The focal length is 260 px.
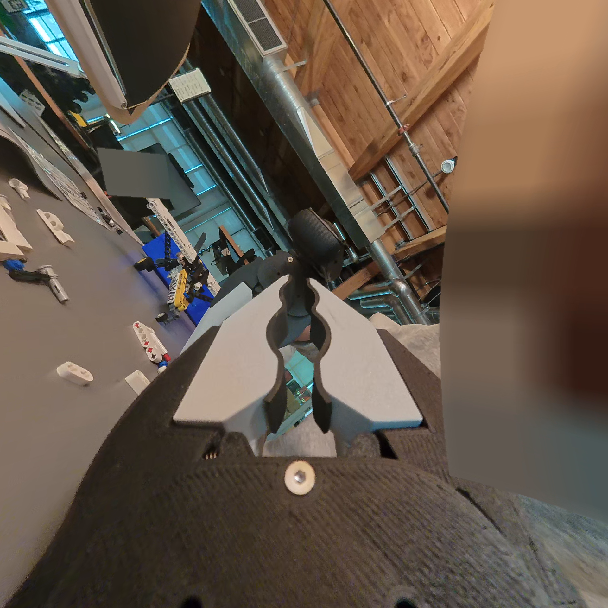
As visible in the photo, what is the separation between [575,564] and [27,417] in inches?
10.76

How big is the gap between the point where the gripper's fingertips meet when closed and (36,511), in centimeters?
13.3

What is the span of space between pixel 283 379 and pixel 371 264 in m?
3.63

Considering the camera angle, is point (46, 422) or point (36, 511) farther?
point (46, 422)

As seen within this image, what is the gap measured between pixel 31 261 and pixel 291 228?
0.544 ft

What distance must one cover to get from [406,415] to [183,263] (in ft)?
1.59

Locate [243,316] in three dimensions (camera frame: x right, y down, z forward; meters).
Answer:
(-0.024, 0.005, 0.101)

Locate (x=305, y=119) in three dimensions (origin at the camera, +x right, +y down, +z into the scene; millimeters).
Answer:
(16, -2009, 2783)

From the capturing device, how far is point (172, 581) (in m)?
0.04

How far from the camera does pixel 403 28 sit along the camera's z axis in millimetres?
2235

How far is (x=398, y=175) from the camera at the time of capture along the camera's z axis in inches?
121.39

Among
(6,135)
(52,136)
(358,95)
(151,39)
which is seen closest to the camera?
(6,135)

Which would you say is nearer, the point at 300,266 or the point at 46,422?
the point at 46,422

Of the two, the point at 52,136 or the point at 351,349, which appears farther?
the point at 52,136

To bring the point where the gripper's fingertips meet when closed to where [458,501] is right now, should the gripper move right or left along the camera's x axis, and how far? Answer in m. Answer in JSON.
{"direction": "right", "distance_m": 0.029}

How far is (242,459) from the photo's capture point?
53 millimetres

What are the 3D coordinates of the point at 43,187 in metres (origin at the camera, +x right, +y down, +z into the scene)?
(-0.281, -0.126, 0.275)

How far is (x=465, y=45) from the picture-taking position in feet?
5.63

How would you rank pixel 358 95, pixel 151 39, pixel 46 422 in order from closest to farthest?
pixel 46 422
pixel 151 39
pixel 358 95

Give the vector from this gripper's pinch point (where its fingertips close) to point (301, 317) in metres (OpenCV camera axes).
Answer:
(-0.003, 0.027, 0.098)

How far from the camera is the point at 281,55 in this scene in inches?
105.82

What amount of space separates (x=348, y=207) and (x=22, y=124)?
2.88 m

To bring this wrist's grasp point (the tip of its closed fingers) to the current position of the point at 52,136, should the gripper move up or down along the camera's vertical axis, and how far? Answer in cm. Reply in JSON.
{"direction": "up", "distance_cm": 35.7}

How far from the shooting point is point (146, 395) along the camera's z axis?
0.07 metres

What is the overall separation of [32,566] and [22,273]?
0.440ft

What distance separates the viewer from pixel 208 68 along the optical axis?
4.67m

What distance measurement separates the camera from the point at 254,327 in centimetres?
9.5
